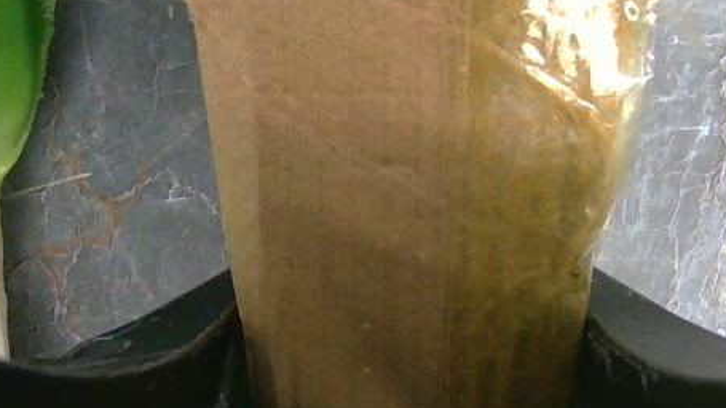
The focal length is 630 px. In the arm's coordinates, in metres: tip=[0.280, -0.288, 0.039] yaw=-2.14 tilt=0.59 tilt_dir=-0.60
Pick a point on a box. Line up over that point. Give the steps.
Box: at (423, 56)
Spot straight below the gripper: (411, 231)
Offset right in the image ≈ 0.001 m
Offset up in the image ≈ 0.050 m
Image right, in the arm's axes = (cos(yaw), sin(yaw)) = (cos(-2.14), sin(-2.14)) = (-0.539, -0.842)
Image up, in the arm's axes = (-sin(yaw), cos(yaw)) = (0.842, -0.539)
Move = offset right * image right + offset up * image up = 0.001 * (-0.539, -0.842) + 0.050 * (0.842, -0.539) = (0.042, -0.028) m
New position = tip + move = (0.280, -0.288) + (0.042, -0.028) = (0.322, -0.316) m
Length of the move = sqrt(0.042^2 + (-0.028)^2) = 0.050 m
Lined up already (within 0.02 m)? 0.050 >= 0.02, so no
